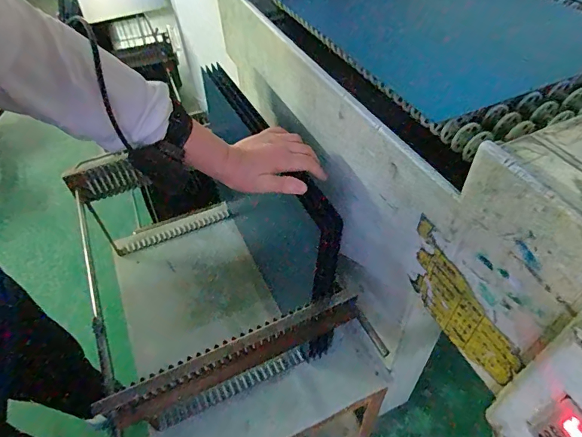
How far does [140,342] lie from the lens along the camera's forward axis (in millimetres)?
862

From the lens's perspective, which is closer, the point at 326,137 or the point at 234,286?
the point at 326,137

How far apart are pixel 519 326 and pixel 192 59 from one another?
68.42 inches

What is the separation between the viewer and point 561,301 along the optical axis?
0.31 m

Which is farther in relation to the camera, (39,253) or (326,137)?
(39,253)

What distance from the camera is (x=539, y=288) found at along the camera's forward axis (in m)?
0.33

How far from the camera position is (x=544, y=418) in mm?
344

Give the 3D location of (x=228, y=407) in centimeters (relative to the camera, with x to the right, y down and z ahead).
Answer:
(-11.8, 35.4, 73.9)

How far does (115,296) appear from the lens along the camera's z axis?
909 millimetres

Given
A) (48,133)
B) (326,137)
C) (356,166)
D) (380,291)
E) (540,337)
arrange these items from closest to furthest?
(540,337) < (356,166) < (326,137) < (380,291) < (48,133)

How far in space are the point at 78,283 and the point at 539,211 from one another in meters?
1.78

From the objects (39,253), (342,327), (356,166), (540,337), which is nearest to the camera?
(540,337)

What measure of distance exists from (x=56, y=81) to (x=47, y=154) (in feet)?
6.34

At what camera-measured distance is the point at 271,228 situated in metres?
1.01

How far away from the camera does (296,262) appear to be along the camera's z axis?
965 millimetres

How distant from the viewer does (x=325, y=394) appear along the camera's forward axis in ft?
2.42

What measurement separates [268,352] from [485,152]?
1.483 ft

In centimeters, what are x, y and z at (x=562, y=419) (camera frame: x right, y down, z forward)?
(22.1, 16.4, 32.1)

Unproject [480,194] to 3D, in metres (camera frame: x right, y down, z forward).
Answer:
(0.172, -0.021, 0.357)

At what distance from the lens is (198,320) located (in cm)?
88.2

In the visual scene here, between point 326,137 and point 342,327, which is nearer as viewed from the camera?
point 326,137

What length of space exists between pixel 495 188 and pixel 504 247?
0.05 metres

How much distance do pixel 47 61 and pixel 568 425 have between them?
535 millimetres
